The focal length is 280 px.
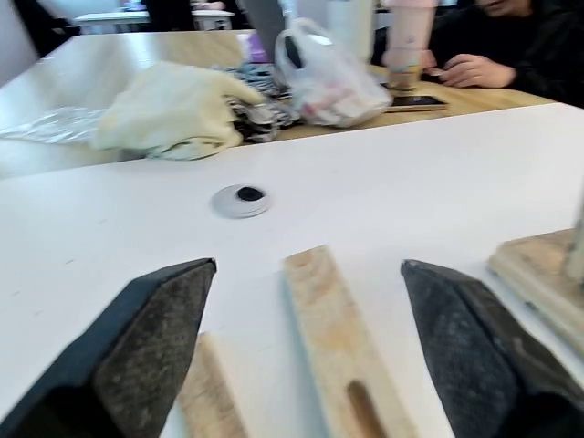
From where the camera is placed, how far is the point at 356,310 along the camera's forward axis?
166 mm

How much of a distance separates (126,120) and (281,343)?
0.334 meters

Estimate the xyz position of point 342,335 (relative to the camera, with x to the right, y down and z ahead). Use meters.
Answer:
(0.023, 0.053, 0.155)

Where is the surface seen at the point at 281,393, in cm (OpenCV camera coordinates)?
(-1.0, 8.1, 14.6)

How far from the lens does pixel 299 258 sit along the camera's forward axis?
0.196m

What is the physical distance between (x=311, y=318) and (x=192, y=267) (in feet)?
0.314

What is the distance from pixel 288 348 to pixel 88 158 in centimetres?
35.3

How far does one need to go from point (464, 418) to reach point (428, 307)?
0.026 metres

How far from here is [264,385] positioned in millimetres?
148

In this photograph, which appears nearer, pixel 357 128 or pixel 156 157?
pixel 156 157

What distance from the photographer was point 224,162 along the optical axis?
1.108 feet

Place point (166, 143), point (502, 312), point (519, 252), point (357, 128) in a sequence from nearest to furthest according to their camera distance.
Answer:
point (502, 312)
point (519, 252)
point (166, 143)
point (357, 128)

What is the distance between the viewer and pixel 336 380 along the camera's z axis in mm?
136

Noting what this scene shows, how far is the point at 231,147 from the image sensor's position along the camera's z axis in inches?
14.56

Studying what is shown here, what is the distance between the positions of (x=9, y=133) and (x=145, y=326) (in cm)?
55.4

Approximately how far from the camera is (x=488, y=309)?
0.200ft

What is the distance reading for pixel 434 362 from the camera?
7.3 centimetres

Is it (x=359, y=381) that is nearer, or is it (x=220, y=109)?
(x=359, y=381)

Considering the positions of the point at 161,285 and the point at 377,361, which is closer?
the point at 161,285

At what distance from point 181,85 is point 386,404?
39.5cm

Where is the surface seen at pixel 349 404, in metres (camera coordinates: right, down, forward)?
(0.022, 0.076, 0.129)

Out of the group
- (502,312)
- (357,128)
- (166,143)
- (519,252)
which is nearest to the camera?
(502,312)

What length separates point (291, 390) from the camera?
0.485ft
